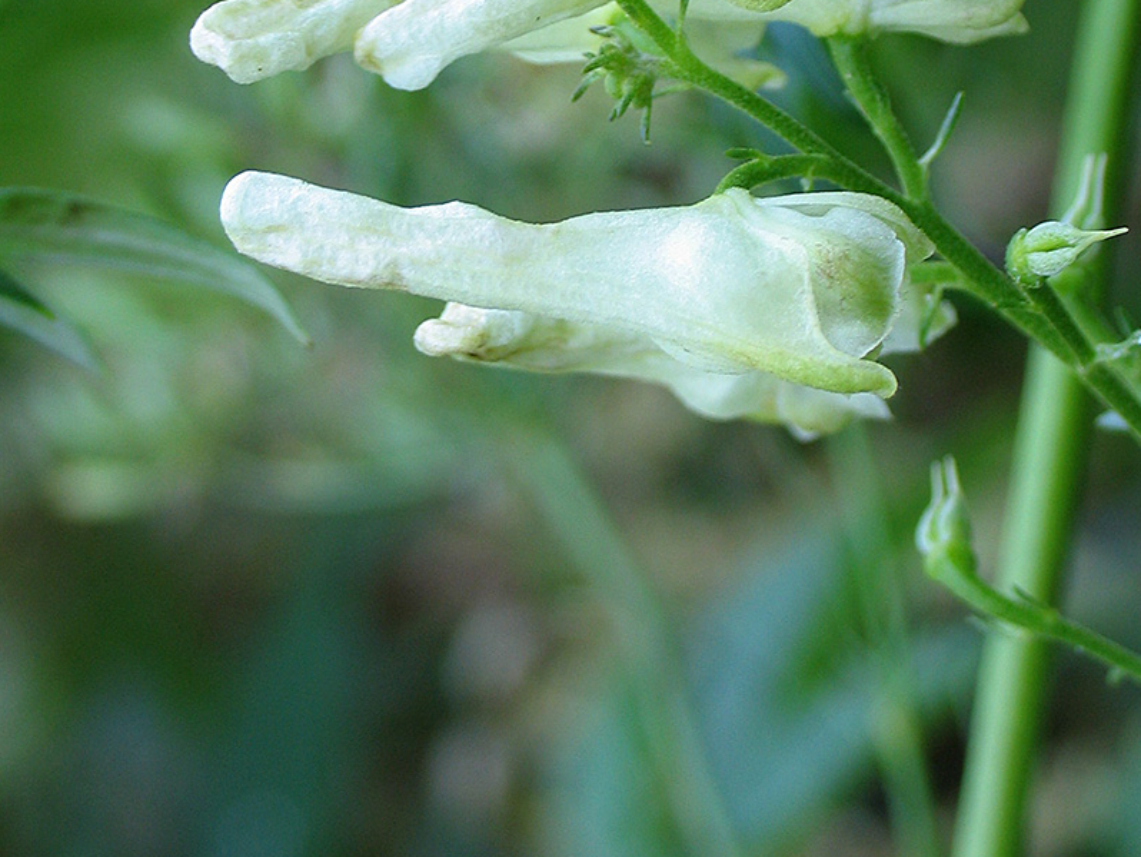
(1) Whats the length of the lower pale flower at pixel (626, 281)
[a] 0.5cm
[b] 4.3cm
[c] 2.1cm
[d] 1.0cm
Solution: [c] 2.1cm
